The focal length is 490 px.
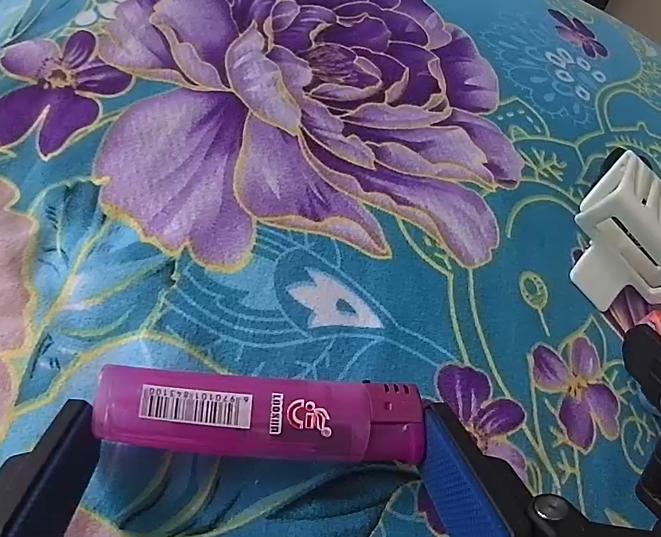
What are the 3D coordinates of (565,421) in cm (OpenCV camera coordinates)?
(8.0, 5.0, 14.5)

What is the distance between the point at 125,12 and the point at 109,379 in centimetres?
18.9

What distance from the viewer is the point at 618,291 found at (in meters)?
0.17

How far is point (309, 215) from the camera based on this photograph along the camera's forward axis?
0.16m

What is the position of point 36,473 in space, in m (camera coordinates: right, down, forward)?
(-0.052, 0.038, 0.071)

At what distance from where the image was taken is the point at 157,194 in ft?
0.51

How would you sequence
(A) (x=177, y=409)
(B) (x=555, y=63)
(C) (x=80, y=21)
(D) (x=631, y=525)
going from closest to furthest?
(A) (x=177, y=409), (D) (x=631, y=525), (C) (x=80, y=21), (B) (x=555, y=63)

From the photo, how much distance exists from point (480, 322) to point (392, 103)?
10.2cm

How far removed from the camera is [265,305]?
144mm

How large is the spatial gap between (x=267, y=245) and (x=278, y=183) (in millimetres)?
27

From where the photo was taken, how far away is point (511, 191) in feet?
0.62

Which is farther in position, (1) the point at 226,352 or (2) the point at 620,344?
(2) the point at 620,344

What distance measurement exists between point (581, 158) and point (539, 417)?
0.433 ft

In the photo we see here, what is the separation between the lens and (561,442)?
14.2cm

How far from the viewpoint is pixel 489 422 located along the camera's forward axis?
5.49 inches

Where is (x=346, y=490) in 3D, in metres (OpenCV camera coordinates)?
(0.006, 0.059, 0.121)

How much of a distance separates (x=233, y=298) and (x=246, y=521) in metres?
0.07

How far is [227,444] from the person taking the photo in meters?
0.10

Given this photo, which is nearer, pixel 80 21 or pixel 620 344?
pixel 620 344

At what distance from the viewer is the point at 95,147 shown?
16.0 centimetres

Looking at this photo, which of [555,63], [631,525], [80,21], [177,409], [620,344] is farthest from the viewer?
[555,63]

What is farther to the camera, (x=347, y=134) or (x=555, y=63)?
(x=555, y=63)

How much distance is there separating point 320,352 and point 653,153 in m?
0.23
